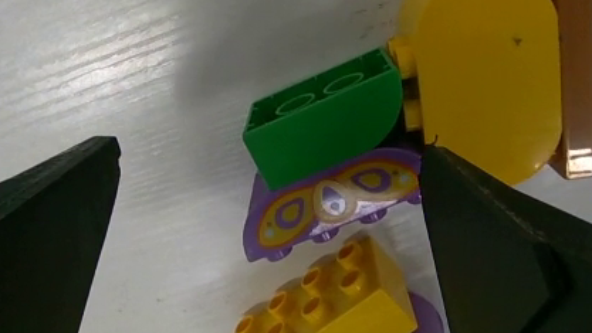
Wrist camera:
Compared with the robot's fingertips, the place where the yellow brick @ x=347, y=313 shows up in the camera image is lower.
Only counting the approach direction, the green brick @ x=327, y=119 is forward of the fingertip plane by 0.011 metres.
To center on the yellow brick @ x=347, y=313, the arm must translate right.
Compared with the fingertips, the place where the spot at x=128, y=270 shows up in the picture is lower.
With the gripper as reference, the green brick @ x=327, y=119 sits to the right.
